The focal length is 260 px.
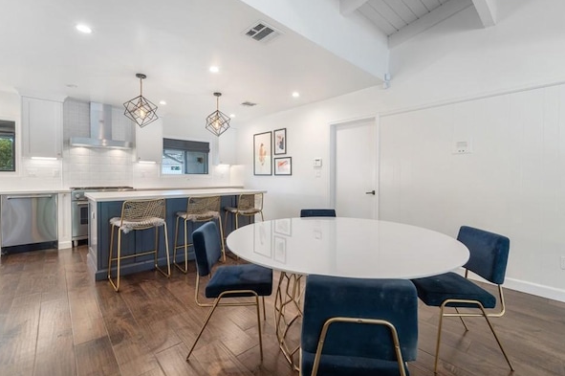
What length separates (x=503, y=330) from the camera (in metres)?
1.97

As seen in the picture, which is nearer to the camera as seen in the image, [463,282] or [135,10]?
[463,282]

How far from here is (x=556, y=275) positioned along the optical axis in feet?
8.05

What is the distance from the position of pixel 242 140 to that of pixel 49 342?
5.07 metres

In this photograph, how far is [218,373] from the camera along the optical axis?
5.07 feet

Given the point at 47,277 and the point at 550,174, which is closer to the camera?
the point at 550,174

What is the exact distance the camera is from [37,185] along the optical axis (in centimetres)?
433

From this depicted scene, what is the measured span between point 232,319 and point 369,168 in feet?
9.32

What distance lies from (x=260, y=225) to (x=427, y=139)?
2.49m

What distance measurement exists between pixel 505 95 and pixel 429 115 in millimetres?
722

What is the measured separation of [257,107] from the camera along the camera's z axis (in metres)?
5.02

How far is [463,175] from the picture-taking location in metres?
3.00

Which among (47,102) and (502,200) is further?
(47,102)

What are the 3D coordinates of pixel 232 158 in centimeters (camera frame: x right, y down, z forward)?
(-123, -73, 653)

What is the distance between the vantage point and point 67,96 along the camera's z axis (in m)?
4.33

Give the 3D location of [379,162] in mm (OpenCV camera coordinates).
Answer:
(1387, -366, 3736)

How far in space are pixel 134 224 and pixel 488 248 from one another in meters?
3.08

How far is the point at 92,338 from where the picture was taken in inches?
73.9

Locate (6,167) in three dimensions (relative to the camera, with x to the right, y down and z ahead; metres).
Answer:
(-4.27, -0.31, 4.12)

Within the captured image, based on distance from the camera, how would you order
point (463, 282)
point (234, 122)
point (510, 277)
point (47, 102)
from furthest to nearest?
point (234, 122), point (47, 102), point (510, 277), point (463, 282)

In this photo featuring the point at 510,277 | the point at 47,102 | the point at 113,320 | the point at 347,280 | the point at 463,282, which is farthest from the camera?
the point at 47,102

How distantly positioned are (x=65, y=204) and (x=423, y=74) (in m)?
5.64

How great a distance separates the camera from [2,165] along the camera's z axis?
13.4 ft
